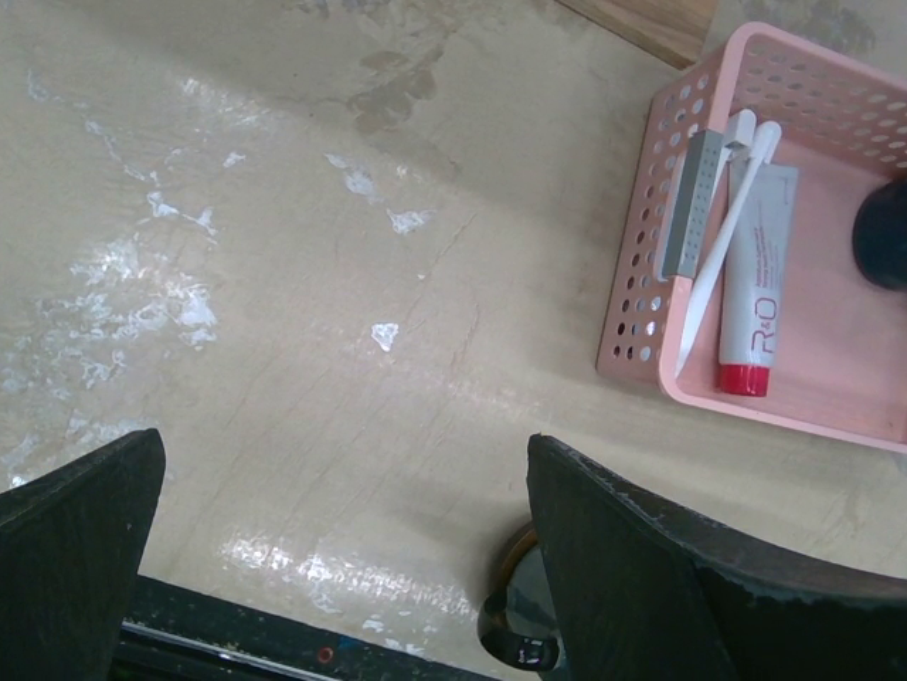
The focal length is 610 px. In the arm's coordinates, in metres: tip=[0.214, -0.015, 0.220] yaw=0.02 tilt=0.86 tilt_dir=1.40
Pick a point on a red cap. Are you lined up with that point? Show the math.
Red cap: pixel (743, 376)
Going straight down, the gripper lands at: (281, 386)
Gap right in the picture ≈ 0.295 m
Gap up in the picture ≈ 0.005 m
Picture right, in the arm's axes = (cos(yaw), sin(yaw)) = (cos(0.02), sin(0.02)) = (1.000, 0.020)
Picture up, in the arm's axes = (-sin(yaw), cos(yaw)) = (-0.020, 1.000)
Move = gap right * picture right + gap up * picture up = 0.295 * (1.000, 0.020) + 0.005 * (-0.020, 1.000) = (0.295, 0.011) m
Goal = tip + move = (0.214, -0.015) + (0.295, 0.011) = (0.509, -0.004) m
Length of the move = sqrt(0.295^2 + 0.011^2) = 0.295 m
Lined up (within 0.02 m)? 0.295 >= 0.02, so no
